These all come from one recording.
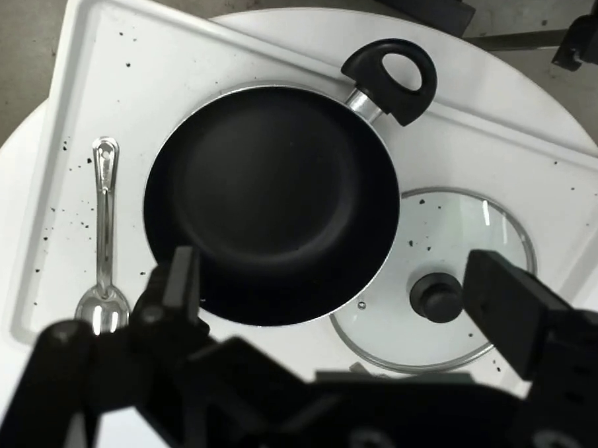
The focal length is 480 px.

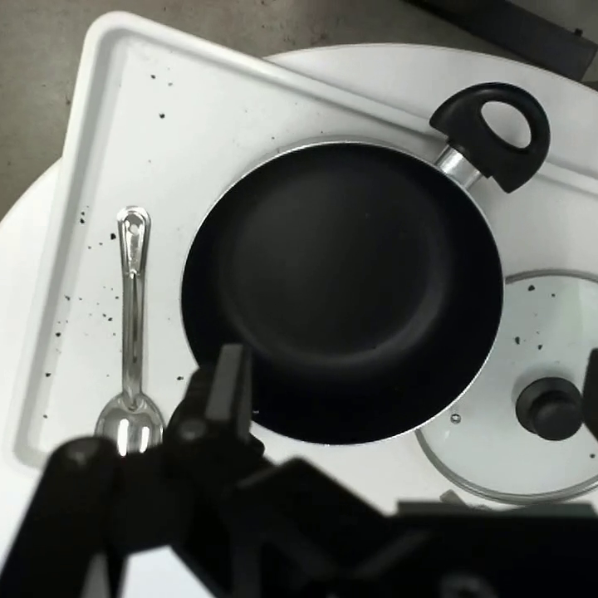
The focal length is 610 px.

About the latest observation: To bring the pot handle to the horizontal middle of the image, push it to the left.
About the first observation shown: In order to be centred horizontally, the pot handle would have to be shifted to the left.
